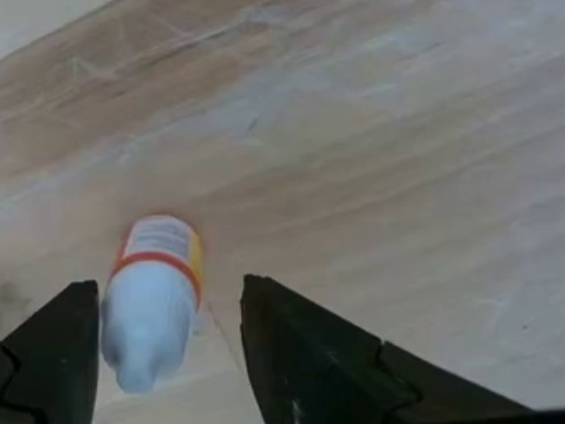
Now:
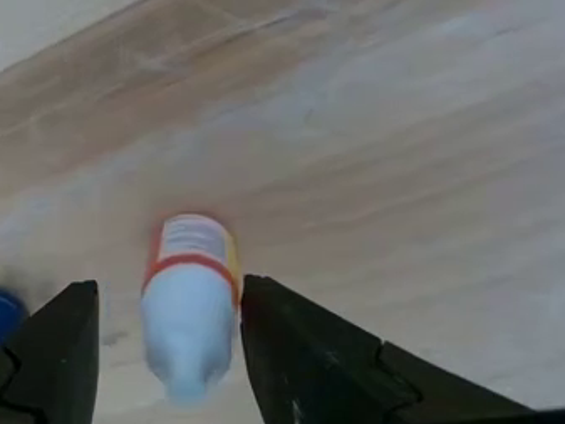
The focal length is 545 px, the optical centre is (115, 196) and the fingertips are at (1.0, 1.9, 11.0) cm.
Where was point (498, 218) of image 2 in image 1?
[438, 226]
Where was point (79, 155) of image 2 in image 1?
[37, 159]
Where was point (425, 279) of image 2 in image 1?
[372, 283]
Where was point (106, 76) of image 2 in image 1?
[61, 84]
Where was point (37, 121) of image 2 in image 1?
out of view
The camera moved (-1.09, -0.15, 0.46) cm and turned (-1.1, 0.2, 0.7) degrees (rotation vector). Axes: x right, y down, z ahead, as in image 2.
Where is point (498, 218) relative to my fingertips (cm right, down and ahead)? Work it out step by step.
Match in image 1: (438, 226)
Lens distortion: small
With the camera's turn undone = (438, 226) rotated by (1.1, -0.2, -0.7) degrees = (435, 212)
Disparity in x = 435 - 498 = -63 px
Pixels from centre = 435 - 115 = 320 px
Depth = (focal length * move right - pixels from centre * move ahead) / disparity = (545 * (-1.09) - 320 * 0.46) / (-63) = (-594.05 - 147.2) / (-63) = -741.25 / (-63) = 11.8 cm
Right of the camera = (x - centre x) * depth / focal length = (498 - 115) * 11.8 / 545 = 8.3 cm
Down from the camera = (y - centre y) * depth / focal length = (218 - 196) * 11.8 / 545 = 0.5 cm
Offset = (right, down, depth) - fingertips = (8.3, 0.5, 11.8) - (1.0, 1.9, 11.0) = (7.3, -1.4, 0.8) cm
Between the fingers? no
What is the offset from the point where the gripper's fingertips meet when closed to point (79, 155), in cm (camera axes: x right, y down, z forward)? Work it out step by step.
Match in image 1: (37, 159)
Lens distortion: small
With the camera's turn undone = (37, 159) rotated by (1.1, -0.2, -0.7) degrees = (34, 149)
Disparity in x = 34 - 79 = -45 px
Pixels from centre = 34 - 115 = -81 px
Depth = (focal length * move right - pixels from centre * move ahead) / disparity = (545 * (-1.09) - (-81) * 0.46) / (-45) = (-594.05 - (-37.26)) / (-45) = -556.79 / (-45) = 12.4 cm
Right of the camera = (x - centre x) * depth / focal length = (79 - 115) * 12.4 / 545 = -0.8 cm
Down from the camera = (y - centre y) * depth / focal length = (155 - 196) * 12.4 / 545 = -0.9 cm
Offset = (right, down, depth) - fingertips = (-0.8, -0.9, 12.4) - (1.0, 1.9, 11.0) = (-1.8, -2.8, 1.4) cm
Between the fingers? no
